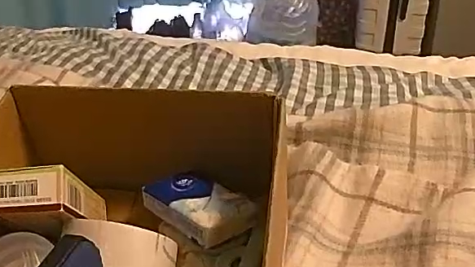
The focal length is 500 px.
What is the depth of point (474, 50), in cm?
210.4
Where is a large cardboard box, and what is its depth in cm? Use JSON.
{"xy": [120, 140], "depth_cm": 37.2}
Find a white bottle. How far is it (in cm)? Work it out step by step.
Location: (283, 7)
Edge pixels: (251, 0), (317, 5)
Size in pixels = √((317 − 251)² + (5 − 0)²) = 66 px
Real size ≈ 24.2 cm
Distance = focal length × real size / size in pixels = 500 × 24.2 / 66 = 183.3 cm
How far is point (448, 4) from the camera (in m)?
2.00
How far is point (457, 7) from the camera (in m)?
2.01
